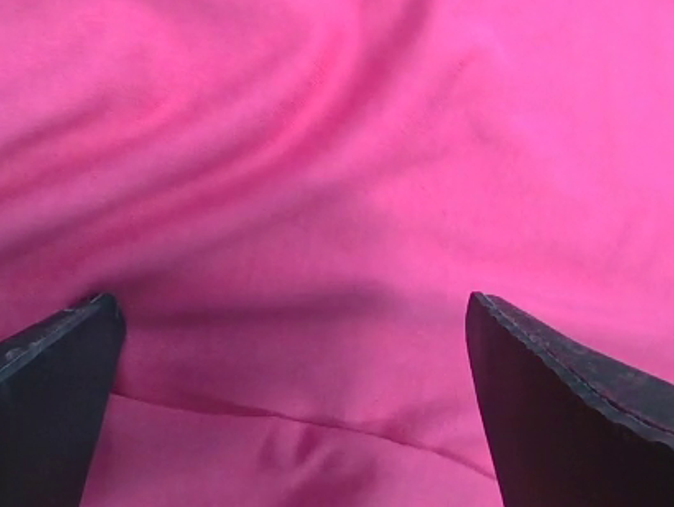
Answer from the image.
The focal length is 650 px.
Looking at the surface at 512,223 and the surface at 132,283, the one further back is the surface at 512,223.
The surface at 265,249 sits 16.6 cm from the camera.
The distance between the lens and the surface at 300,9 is 16.1 cm.
